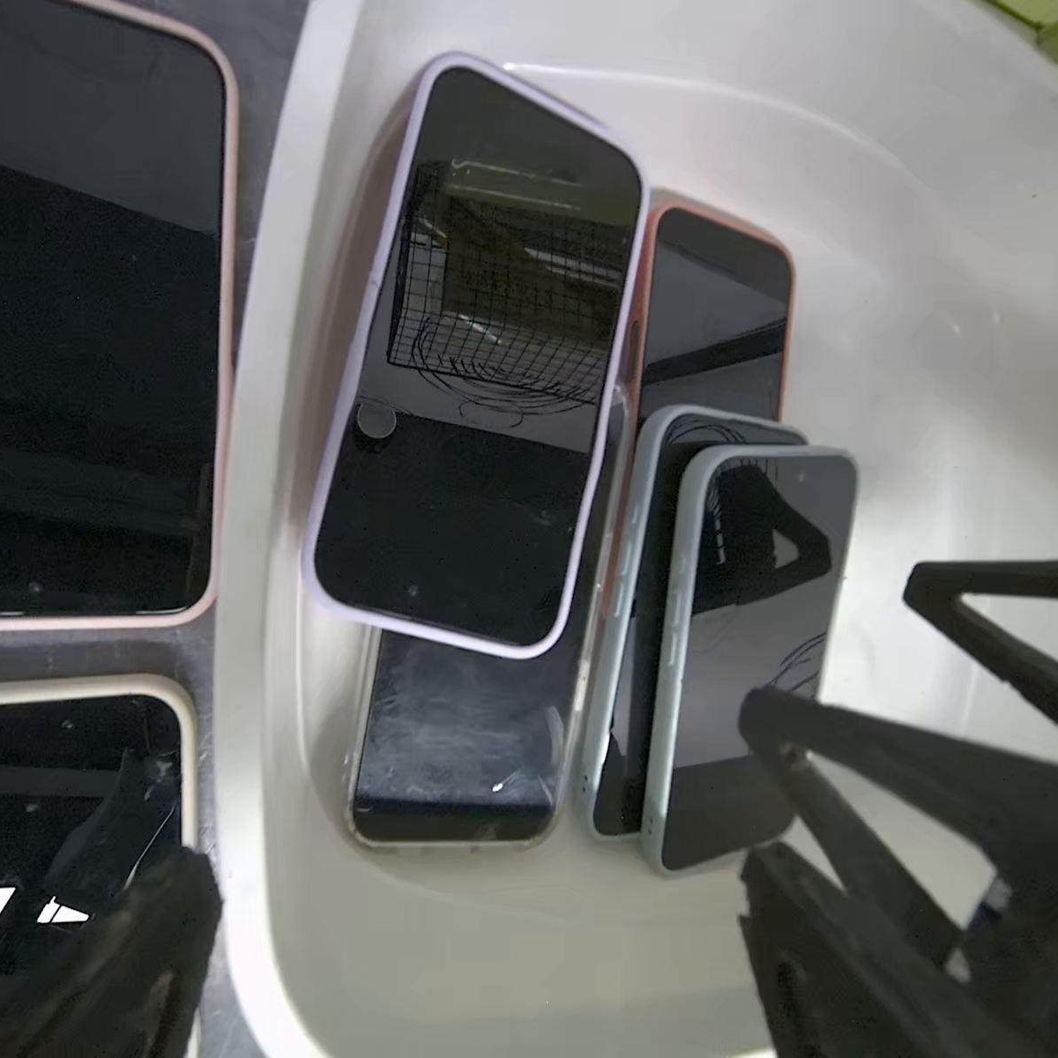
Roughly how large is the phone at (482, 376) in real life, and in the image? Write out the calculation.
Physical size ≈ 15.2 cm
Endpoints: (422, 637), (547, 95)
Size in pixels = √((547 - 422)² + (637 - 95)²) = 556 px
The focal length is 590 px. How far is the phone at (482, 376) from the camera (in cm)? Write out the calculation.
Distance = focal length · physical size / size in pixels = 590 · 15.2 / 556 = 16.1 cm
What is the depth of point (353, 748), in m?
0.175
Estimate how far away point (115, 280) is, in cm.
15.7
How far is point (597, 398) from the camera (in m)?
0.179
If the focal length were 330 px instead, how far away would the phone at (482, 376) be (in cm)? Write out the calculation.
Distance = focal length · physical size / size in pixels = 330 · 15.2 / 556 = 9.0 cm
